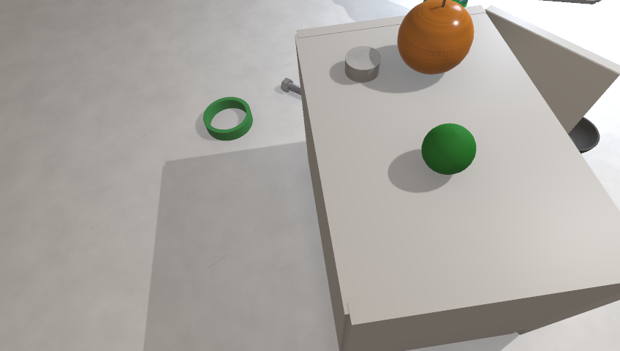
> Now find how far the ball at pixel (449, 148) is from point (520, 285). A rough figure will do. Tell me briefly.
0.11 metres or so.
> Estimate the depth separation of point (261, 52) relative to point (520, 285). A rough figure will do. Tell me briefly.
Approximately 0.56 metres.
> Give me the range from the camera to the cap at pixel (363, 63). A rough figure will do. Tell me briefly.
The depth is 0.37 metres.
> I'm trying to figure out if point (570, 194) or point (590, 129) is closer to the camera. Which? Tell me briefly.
That would be point (570, 194).
